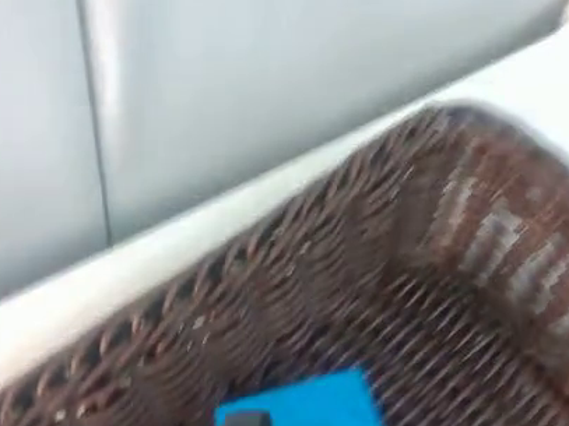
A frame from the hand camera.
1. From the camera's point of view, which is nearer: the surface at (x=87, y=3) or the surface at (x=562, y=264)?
the surface at (x=87, y=3)
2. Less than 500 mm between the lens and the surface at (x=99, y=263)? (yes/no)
yes
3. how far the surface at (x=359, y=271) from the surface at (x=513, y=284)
approximately 61 mm
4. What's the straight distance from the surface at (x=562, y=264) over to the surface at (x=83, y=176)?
approximately 194 mm
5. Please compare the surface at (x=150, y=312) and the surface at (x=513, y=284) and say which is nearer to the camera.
the surface at (x=150, y=312)
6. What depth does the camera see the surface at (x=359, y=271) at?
approximately 332 mm
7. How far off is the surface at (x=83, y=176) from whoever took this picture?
approximately 357 mm
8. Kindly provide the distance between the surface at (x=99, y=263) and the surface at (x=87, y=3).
approximately 113 mm
